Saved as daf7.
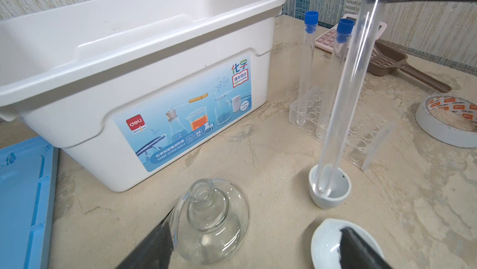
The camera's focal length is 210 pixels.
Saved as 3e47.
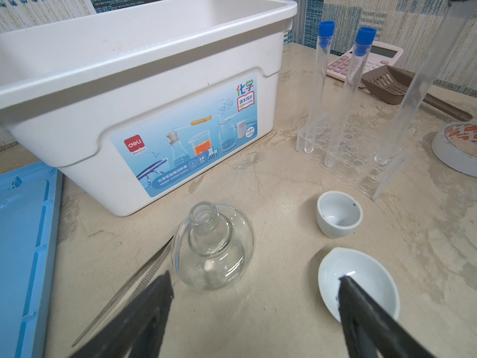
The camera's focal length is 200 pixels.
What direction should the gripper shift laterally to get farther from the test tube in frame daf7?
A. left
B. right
A
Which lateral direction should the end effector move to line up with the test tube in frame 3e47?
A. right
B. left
A
